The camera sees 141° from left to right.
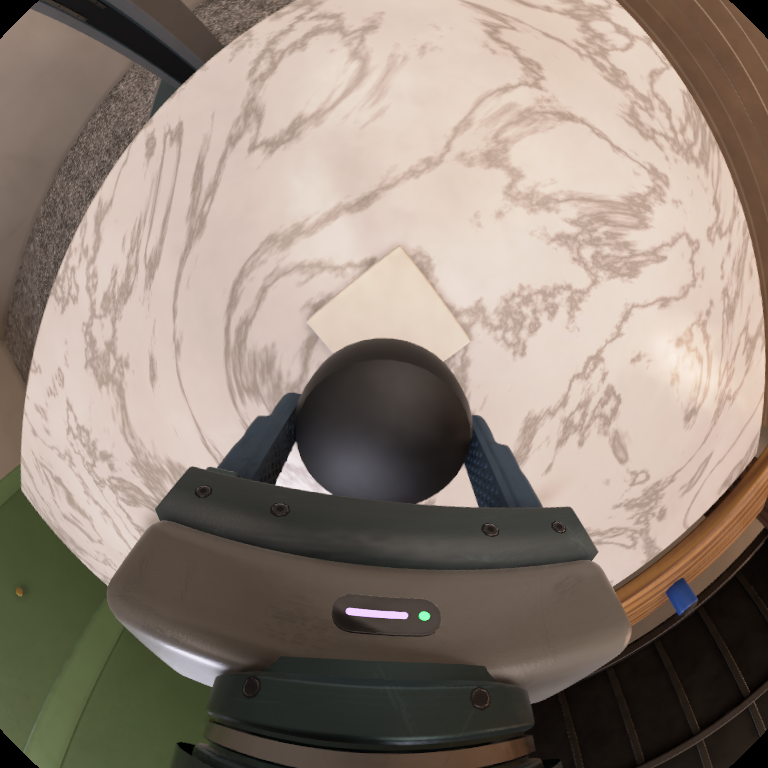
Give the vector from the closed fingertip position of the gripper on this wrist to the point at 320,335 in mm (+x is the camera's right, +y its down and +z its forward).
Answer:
(-58, -64, 117)

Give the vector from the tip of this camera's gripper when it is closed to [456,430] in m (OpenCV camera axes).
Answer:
(0.032, 0.001, -0.032)

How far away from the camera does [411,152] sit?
0.222 meters

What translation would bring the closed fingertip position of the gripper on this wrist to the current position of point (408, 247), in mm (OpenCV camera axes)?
(22, -139, 92)

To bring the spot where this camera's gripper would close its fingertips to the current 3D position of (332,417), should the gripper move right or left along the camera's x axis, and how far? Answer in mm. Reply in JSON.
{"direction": "left", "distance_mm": 21}

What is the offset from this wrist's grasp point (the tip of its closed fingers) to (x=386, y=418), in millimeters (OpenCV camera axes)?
(1, -6, -39)

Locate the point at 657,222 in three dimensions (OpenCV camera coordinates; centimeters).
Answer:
(31.4, -18.5, 22.4)

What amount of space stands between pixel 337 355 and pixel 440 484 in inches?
3.07

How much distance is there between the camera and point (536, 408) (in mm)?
307

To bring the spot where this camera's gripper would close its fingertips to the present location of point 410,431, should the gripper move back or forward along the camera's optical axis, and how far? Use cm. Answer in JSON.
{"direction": "back", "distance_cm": 3.7}

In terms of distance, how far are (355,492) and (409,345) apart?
73 millimetres

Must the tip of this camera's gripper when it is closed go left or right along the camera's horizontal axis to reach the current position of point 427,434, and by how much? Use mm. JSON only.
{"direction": "right", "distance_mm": 18}

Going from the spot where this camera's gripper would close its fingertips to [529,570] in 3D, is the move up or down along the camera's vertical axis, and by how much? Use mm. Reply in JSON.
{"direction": "down", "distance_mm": 21}

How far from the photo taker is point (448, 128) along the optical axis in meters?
0.211

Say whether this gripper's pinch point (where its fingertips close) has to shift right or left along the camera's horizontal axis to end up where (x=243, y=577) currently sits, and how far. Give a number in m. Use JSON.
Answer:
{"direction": "left", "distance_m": 0.026}

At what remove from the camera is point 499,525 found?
0.225ft

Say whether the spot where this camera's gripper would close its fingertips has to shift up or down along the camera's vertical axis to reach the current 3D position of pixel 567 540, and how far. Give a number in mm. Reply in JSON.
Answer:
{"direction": "down", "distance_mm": 20}

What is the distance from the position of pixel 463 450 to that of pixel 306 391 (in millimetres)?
75

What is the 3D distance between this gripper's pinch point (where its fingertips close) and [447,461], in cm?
4.3

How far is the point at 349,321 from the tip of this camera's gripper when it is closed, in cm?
13.8
